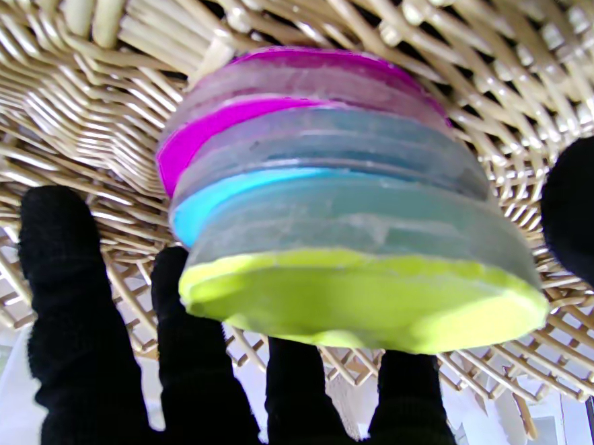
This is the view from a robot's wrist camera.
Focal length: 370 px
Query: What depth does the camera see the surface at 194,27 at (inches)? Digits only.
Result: 3.4
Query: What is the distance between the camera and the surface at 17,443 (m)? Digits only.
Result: 0.271
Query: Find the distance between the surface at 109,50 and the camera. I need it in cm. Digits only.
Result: 9.0
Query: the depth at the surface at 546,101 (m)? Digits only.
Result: 0.098
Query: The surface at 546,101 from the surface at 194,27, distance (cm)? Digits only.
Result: 9.1
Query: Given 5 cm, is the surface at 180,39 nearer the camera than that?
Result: No
